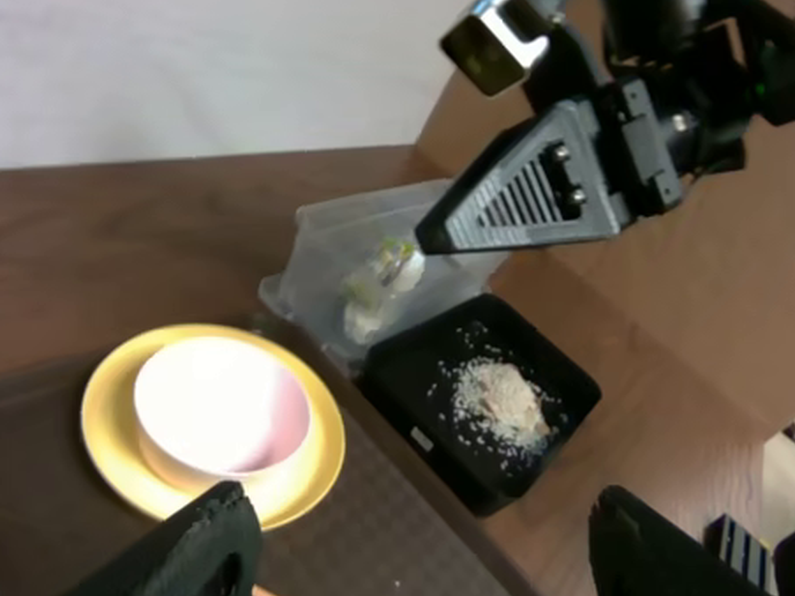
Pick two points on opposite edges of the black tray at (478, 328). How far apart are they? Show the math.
Actual span ≈ 19.8 cm
Edge pixels: (417, 328), (549, 461)
Span in pixels = sqrt((549 - 417)^2 + (461 - 328)^2) = 187 px
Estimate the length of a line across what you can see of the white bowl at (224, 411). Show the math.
Actual span ≈ 11.6 cm
Edge pixels: (138, 428), (302, 390)
Span in pixels = sqrt((302 - 138)^2 + (428 - 390)^2) = 168 px
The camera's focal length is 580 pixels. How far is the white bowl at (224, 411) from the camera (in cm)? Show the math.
Depth = focal length * actual span / span in pixels = 580 * 11.6 / 168 = 40.0 cm
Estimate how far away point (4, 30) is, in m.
0.46
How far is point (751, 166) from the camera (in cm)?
85.2
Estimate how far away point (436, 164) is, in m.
1.10
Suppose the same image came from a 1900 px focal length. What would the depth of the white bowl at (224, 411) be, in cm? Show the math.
Depth = focal length * actual span / span in pixels = 1900 * 11.6 / 168 = 131.2 cm
